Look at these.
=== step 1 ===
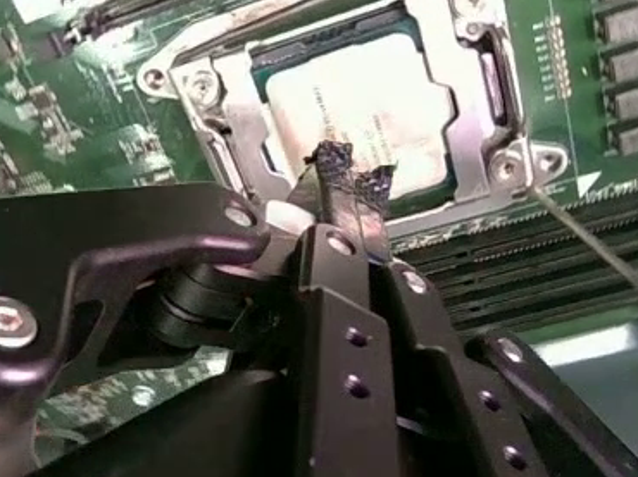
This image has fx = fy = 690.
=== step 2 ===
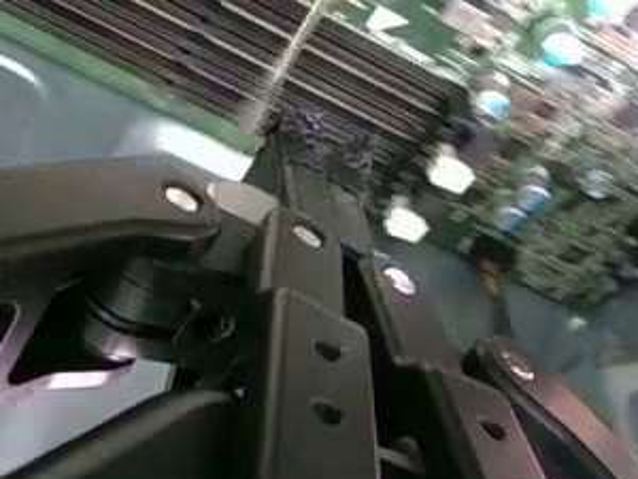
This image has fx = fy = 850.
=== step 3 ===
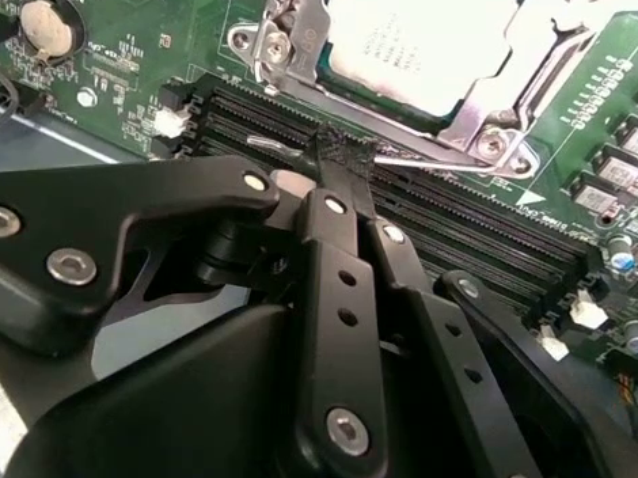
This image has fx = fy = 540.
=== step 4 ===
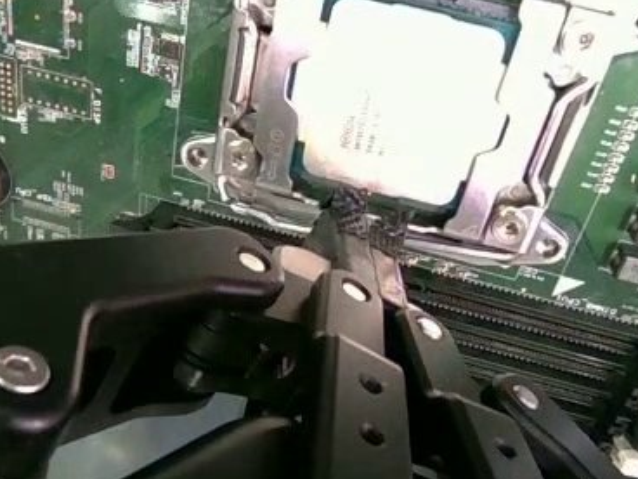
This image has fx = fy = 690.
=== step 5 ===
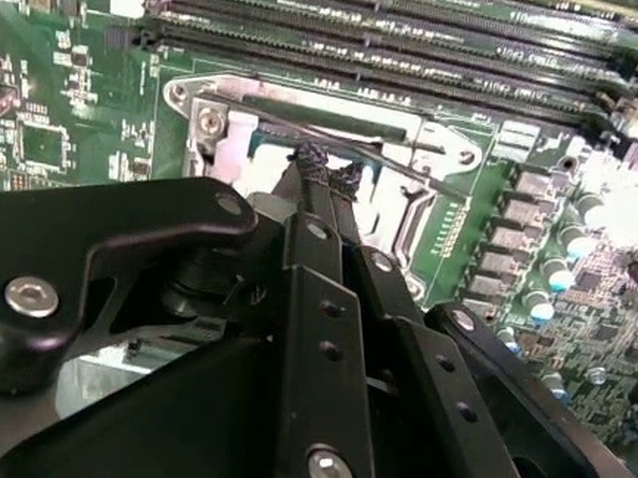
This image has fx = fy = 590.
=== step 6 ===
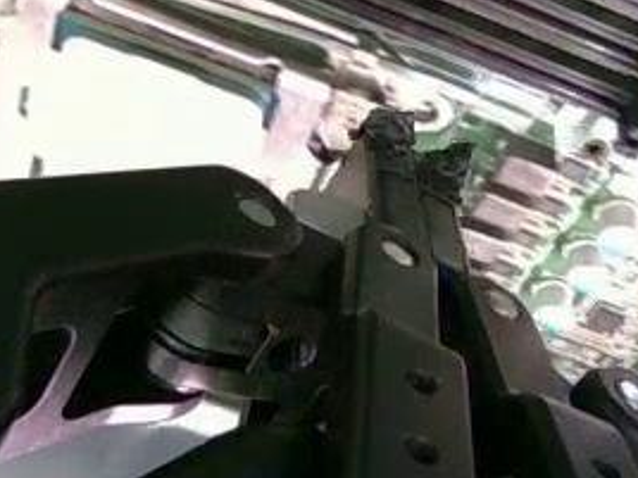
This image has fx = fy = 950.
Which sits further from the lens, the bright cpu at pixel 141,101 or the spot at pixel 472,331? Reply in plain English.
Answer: The bright cpu at pixel 141,101 is further away.
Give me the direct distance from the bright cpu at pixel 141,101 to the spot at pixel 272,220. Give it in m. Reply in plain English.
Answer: ~0.072 metres
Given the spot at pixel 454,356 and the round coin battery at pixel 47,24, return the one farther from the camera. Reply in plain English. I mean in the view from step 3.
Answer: I think the round coin battery at pixel 47,24.
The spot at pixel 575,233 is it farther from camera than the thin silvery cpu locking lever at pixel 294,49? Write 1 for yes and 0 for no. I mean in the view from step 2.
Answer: 1
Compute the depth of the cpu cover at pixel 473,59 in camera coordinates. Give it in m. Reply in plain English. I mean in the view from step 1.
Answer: Approximately 0.170 metres.
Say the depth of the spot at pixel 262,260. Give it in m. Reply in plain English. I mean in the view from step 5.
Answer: About 0.111 metres from the camera.
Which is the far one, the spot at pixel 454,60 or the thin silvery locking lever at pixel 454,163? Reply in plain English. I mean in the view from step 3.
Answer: The thin silvery locking lever at pixel 454,163 is further.
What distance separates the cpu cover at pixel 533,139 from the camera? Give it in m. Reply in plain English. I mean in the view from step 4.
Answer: 0.162 metres from the camera.
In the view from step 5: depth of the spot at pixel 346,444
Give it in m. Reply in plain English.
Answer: About 0.067 metres.
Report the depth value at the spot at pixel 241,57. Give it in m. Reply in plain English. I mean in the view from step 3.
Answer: That's 0.165 metres.
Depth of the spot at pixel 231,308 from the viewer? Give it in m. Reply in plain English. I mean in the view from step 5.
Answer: About 0.108 metres from the camera.
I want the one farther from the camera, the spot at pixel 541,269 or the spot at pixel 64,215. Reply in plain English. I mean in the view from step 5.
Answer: Probably the spot at pixel 541,269.
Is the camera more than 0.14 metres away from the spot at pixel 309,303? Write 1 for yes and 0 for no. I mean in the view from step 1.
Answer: 0
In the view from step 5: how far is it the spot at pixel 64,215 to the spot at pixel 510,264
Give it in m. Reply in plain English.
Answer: Straight line: 0.160 metres.
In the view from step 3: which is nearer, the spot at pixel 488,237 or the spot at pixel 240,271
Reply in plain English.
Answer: That's the spot at pixel 240,271.
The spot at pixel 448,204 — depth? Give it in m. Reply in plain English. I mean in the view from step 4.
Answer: Around 0.173 metres.
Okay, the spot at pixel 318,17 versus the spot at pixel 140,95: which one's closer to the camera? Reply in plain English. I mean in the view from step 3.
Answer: Should be the spot at pixel 318,17.
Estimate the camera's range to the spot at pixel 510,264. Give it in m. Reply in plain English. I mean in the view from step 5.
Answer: I'd say 0.207 metres.
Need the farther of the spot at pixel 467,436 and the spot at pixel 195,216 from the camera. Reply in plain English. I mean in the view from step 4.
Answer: I'd go with the spot at pixel 195,216.
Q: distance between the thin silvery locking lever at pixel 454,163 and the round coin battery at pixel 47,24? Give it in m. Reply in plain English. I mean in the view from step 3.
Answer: I'd say 0.142 metres.
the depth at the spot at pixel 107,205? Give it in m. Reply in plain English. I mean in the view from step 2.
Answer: Looks like 0.101 metres.
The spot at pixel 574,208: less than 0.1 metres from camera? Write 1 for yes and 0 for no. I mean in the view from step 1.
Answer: 0
